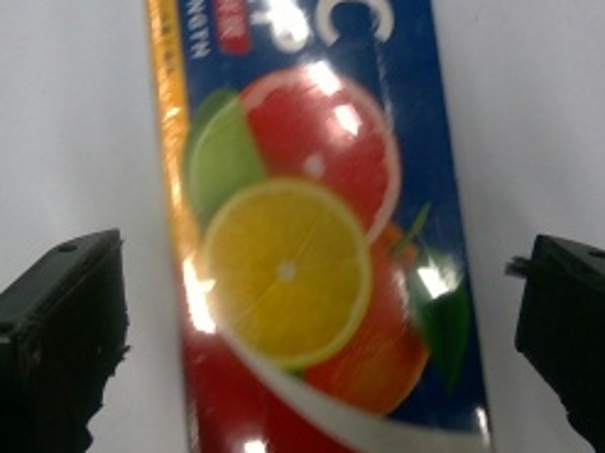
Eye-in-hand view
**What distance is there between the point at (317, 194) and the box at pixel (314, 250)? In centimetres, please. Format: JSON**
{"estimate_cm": 1.0}

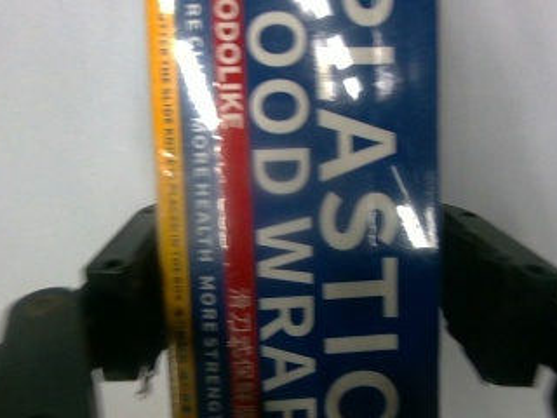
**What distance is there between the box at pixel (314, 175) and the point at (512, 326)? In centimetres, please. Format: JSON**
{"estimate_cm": 4.7}

